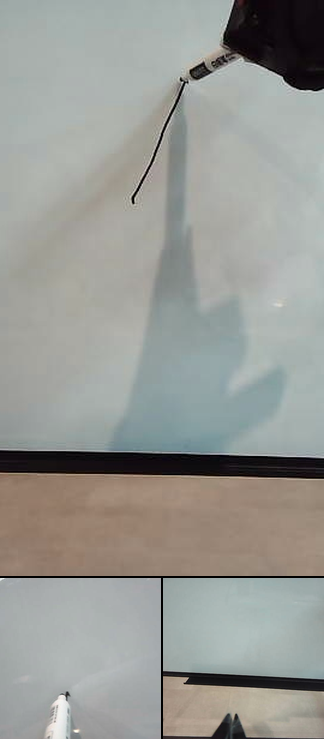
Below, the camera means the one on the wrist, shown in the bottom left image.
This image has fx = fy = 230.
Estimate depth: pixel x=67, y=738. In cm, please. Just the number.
11.6
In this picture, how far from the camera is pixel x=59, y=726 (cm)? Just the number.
12.1
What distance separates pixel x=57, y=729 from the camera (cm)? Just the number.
11.9
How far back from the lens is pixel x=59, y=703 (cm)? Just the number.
14.5
